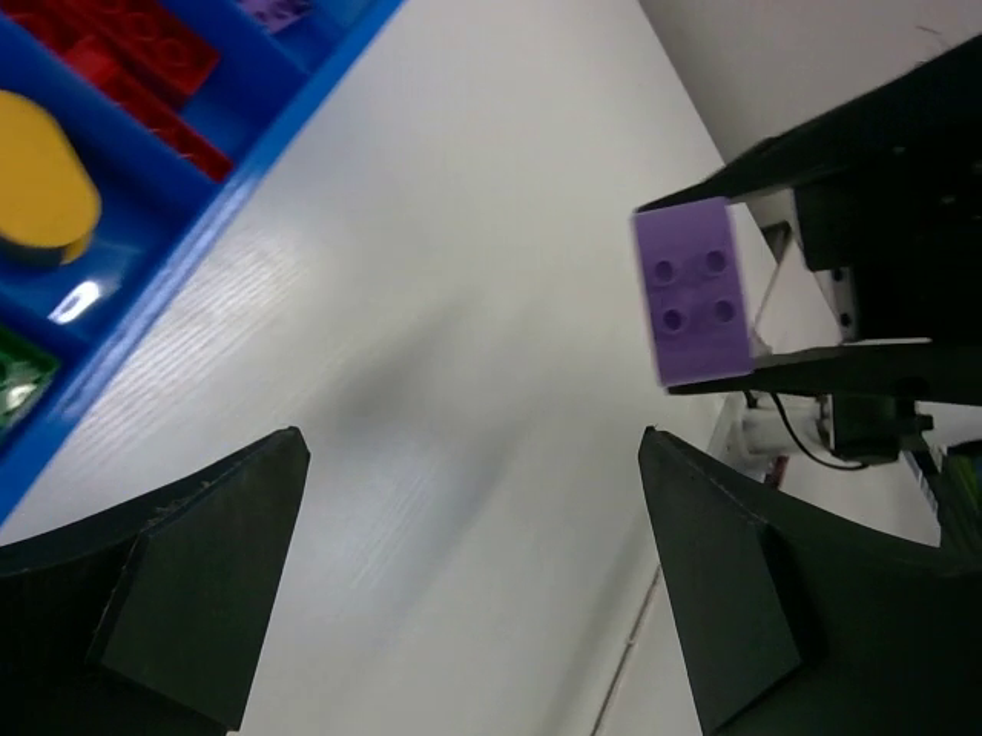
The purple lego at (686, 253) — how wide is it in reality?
1.2 inches
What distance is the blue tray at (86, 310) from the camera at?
10.4 inches
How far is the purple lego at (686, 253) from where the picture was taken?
7.8 inches
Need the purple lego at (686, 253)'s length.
2.4 inches
